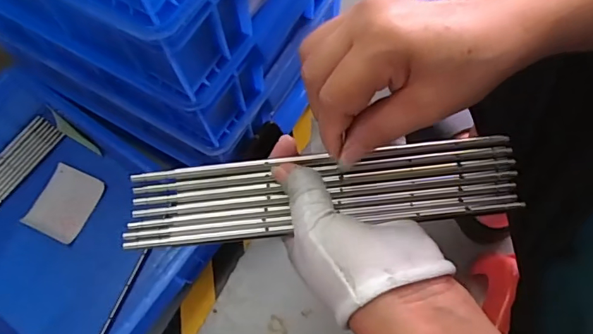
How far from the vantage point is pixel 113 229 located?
0.701 m

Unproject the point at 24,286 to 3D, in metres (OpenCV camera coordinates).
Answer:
(-0.385, 0.170, 0.657)

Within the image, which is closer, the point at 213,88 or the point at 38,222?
the point at 213,88

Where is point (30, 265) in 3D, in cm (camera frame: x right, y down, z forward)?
(-38.1, 14.1, 66.5)

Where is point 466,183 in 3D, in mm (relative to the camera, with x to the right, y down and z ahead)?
(113, 11, 309)

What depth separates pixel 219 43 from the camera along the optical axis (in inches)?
16.02

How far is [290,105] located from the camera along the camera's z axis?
0.634 metres

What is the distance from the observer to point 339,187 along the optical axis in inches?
12.09

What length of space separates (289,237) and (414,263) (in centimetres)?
8.3

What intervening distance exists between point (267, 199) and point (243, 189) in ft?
0.057

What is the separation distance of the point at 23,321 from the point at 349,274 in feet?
1.956

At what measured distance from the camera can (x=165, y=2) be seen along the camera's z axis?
316mm

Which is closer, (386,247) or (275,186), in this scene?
(386,247)

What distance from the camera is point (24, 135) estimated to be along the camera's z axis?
74.8 centimetres

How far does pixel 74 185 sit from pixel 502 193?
0.624m

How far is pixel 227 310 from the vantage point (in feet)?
2.139

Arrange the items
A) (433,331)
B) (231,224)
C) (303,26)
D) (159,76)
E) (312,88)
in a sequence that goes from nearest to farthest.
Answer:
(433,331)
(312,88)
(231,224)
(159,76)
(303,26)

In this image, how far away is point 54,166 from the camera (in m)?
0.726

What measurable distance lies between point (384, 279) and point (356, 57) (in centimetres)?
11.4

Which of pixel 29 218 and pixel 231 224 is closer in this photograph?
pixel 231 224

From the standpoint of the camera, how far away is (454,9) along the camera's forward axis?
0.792 feet

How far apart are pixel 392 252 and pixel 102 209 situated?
0.572 metres

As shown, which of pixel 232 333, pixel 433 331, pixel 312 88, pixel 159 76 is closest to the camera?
pixel 433 331
